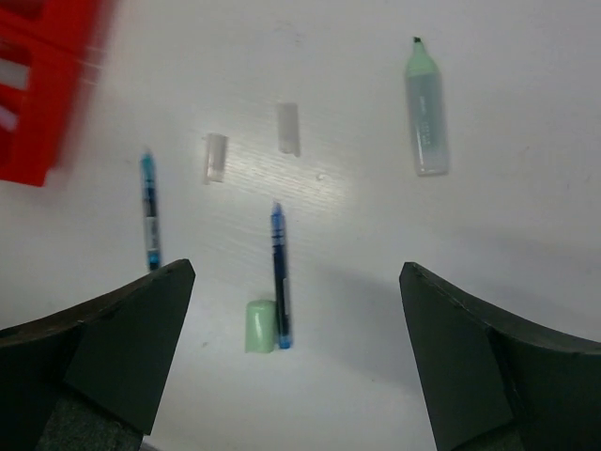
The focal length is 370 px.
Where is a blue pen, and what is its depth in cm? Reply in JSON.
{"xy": [278, 220], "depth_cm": 30.2}
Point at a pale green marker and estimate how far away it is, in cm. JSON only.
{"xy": [423, 77], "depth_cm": 27.6}
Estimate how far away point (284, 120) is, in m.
0.304
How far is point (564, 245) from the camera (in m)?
0.262
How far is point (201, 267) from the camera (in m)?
0.320
